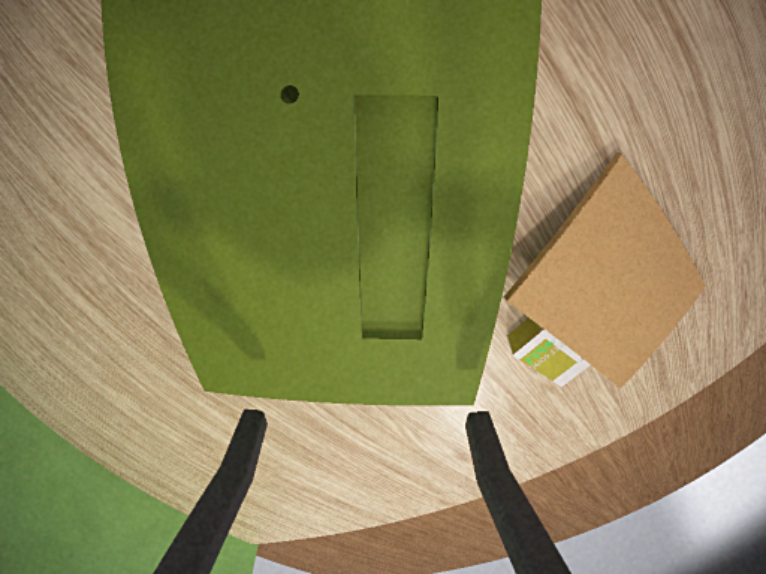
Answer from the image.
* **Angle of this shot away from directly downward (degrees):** 35°
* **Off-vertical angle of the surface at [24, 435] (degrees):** 0°
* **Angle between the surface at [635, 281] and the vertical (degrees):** 79°
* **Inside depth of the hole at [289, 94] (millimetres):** 6 millimeters
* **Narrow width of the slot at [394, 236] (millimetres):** 25 millimeters
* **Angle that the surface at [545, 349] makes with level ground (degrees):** 0°
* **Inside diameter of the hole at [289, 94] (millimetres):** 6 millimeters
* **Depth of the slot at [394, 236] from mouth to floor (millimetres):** 4 millimeters
